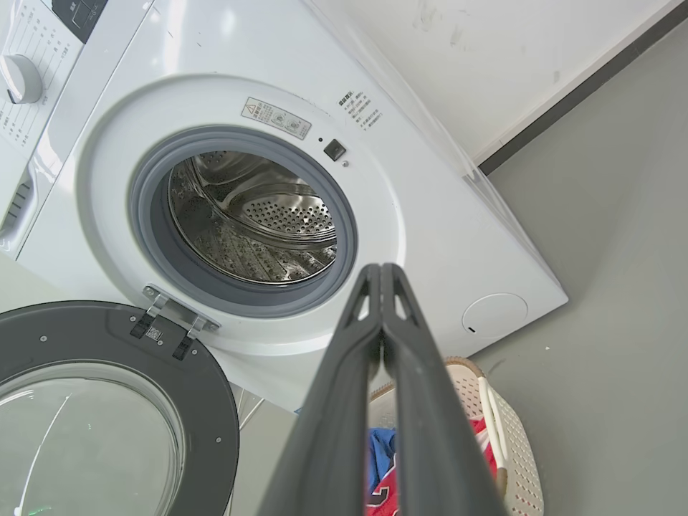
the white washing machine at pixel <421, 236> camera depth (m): 0.51
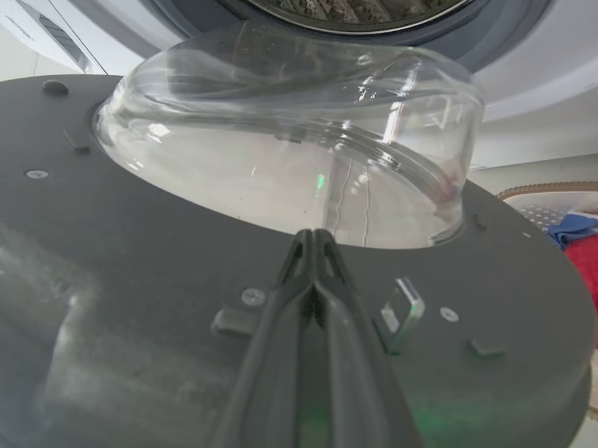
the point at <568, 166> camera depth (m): 0.47
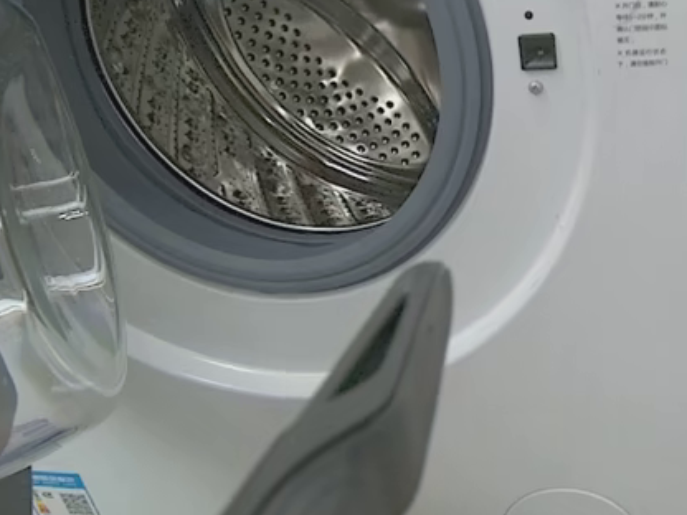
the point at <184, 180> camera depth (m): 0.71
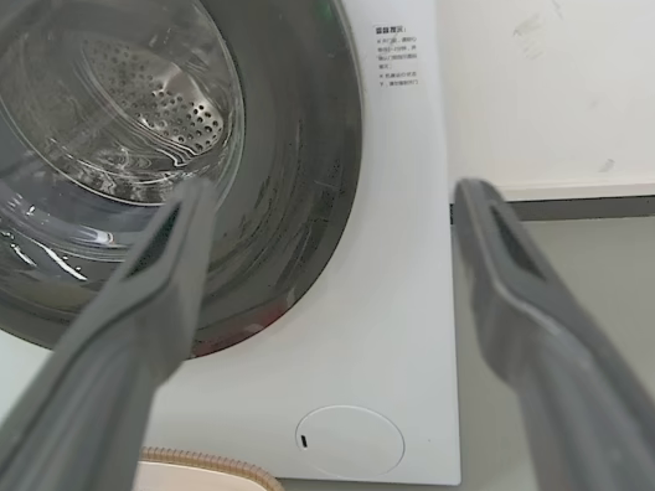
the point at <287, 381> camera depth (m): 0.63
